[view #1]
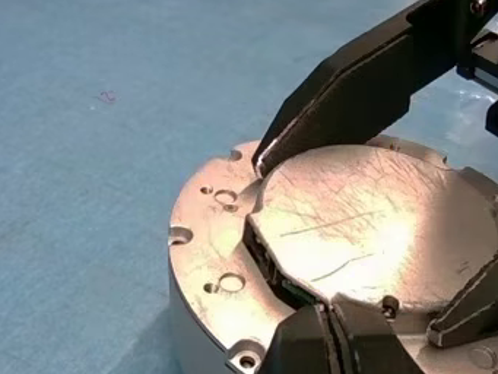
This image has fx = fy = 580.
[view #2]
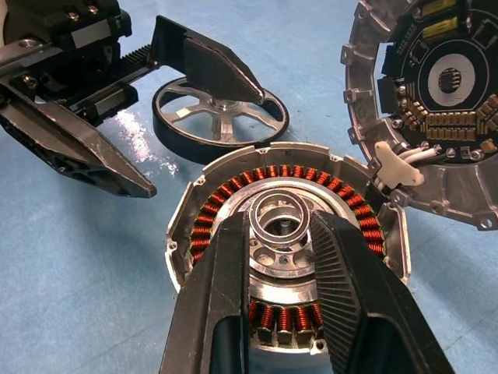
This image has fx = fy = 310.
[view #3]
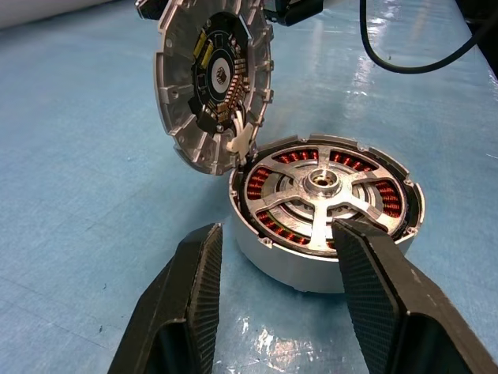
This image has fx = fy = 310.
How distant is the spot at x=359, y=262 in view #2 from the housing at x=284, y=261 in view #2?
about 1.9 in
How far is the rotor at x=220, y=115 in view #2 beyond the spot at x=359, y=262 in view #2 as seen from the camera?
about 4.4 in
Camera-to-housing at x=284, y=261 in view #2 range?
about 4.7 in
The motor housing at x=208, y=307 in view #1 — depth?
about 4.2 in
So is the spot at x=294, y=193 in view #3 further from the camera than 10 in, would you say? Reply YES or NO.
NO
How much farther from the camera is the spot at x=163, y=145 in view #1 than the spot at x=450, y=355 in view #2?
3.9 in
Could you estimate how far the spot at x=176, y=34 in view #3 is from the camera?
about 4.3 in
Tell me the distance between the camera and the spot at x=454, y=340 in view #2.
about 4.9 in
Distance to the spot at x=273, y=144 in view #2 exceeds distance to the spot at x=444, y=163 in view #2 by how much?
about 1.9 in
